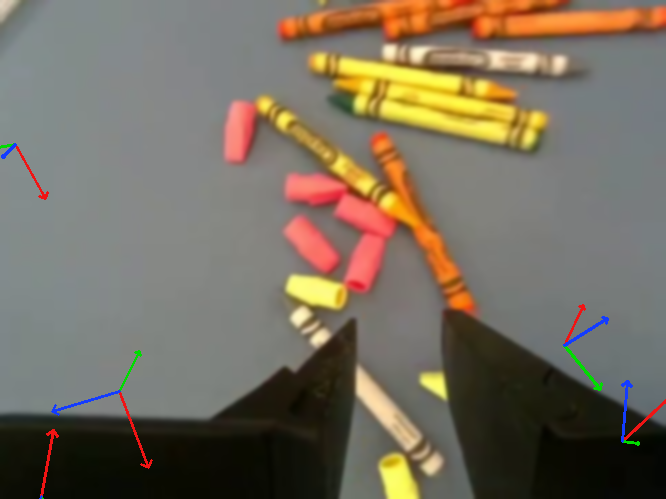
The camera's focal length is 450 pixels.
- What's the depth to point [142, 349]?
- approx. 0.187 meters
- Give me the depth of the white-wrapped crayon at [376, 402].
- approx. 0.165 meters
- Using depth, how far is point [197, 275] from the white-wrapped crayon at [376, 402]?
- approx. 0.090 meters
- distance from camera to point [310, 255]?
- approx. 0.181 meters
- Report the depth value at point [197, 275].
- approx. 0.191 meters
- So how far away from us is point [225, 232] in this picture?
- approx. 0.195 meters
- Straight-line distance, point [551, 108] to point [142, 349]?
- approx. 0.201 meters
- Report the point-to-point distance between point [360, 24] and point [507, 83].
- approx. 0.072 meters
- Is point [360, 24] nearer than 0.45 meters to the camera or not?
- yep
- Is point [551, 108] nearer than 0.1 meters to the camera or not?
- nope
